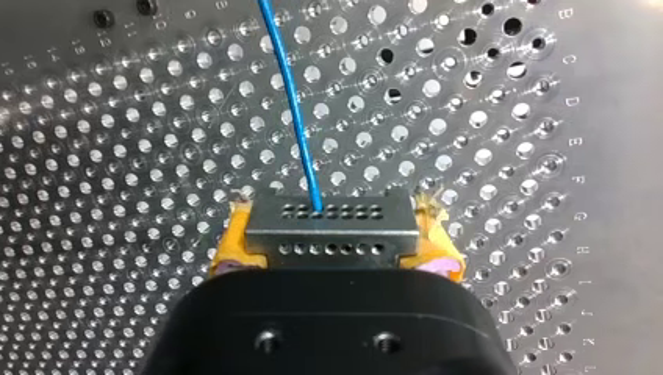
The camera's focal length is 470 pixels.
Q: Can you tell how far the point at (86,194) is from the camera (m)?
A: 0.331 m
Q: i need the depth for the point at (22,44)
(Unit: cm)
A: 29.4 cm
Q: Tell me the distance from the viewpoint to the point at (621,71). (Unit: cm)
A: 21.5 cm
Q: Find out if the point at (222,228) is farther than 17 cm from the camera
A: yep
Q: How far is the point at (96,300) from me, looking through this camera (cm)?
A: 37.4 cm
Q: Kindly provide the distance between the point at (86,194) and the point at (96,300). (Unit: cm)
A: 9.6 cm
